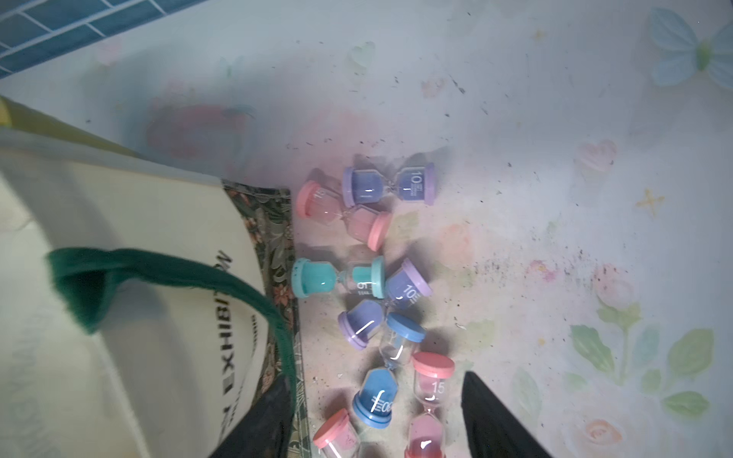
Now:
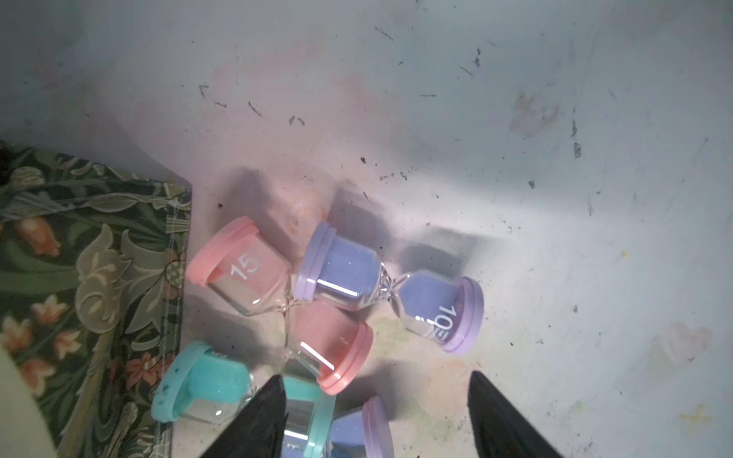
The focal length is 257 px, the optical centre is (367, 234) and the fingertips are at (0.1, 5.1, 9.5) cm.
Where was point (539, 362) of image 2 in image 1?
[506, 206]
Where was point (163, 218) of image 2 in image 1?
[279, 205]
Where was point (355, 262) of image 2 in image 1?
[367, 178]
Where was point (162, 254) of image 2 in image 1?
[281, 225]
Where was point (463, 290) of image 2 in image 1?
[425, 167]
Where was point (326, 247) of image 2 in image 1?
[352, 176]
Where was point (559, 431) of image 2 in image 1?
[550, 250]
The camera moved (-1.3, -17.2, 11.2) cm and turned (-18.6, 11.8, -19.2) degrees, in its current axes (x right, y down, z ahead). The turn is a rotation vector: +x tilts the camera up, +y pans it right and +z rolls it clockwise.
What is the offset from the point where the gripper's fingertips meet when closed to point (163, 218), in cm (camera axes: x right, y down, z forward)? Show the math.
Match in image 1: (279, 205)
Lens distortion: small
Without the rotation = (279, 205) rotated by (18.6, -11.8, 19.2) degrees = (234, 62)
Shift in y = 62 - 218 = -156 px
Pixels from centre = 62 - 234 = -172 px
Depth = (focal length * move down - pixels from centre * move ahead) / shift = (257 * (-17.2) - (-172) * 11.2) / (-156) = (-4420.4 - (-1926.4)) / (-156) = -2494 / (-156) = 16.0 cm
Right of the camera = (x - centre x) * depth / focal length = (163 - 367) * 16.0 / 257 = -12.7 cm
Down from the camera = (y - centre y) * depth / focal length = (218 - 234) * 16.0 / 257 = -1.0 cm
From the fingertips = (right, down, depth) - fingertips = (-12.7, -1.0, 16.0) - (0.1, 5.1, 9.5) = (-12.8, -6.1, 6.5) cm
Would closing now pinch that exact spot? no
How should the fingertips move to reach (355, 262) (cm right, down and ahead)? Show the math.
Match in image 1: (367, 178)
Lens distortion: small
Without the rotation = (367, 178) rotated by (18.6, -11.8, 19.2) degrees = (347, 74)
Shift in y = 74 - 262 = -188 px
Pixels from centre = 74 - 234 = -160 px
Depth = (focal length * move down - pixels from centre * move ahead) / shift = (257 * (-17.2) - (-160) * 11.2) / (-188) = (-4420.4 - (-1792)) / (-188) = -2628.4 / (-188) = 14.0 cm
Right of the camera = (x - centre x) * depth / focal length = (355 - 367) * 14.0 / 257 = -0.7 cm
Down from the camera = (y - centre y) * depth / focal length = (262 - 234) * 14.0 / 257 = 1.5 cm
From the fingertips = (right, down, depth) - fingertips = (-0.7, 1.5, 14.0) - (0.1, 5.1, 9.5) = (-0.8, -3.6, 4.5) cm
Would closing now pinch that exact spot? no
